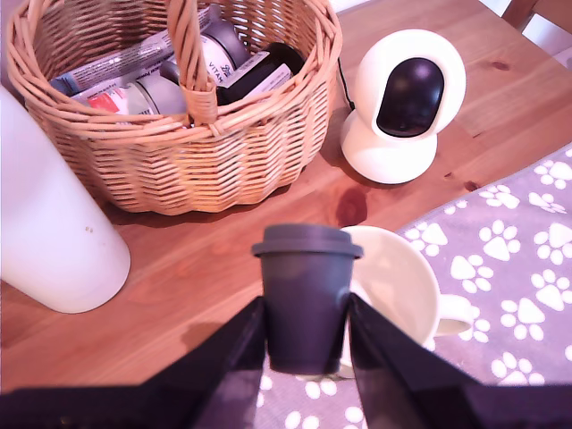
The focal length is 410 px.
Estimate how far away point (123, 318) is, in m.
0.295
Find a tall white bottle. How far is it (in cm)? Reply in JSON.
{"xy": [49, 224], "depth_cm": 21.5}
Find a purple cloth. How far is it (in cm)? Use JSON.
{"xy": [527, 259], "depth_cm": 32.4}
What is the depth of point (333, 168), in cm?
36.9
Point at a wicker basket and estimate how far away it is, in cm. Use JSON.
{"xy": [224, 152], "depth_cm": 25.5}
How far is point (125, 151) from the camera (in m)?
0.238
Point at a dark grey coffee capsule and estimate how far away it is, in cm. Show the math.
Position in the image: (306, 290)
Endpoints: (283, 372), (312, 224)
Span in pixels = √((312 − 283)² + (372 − 224)²) = 151 px
True span ≈ 4.2 cm
Depth = focal length × true span ÷ span in pixels = 410 × 4.2 ÷ 151 = 11.4 cm
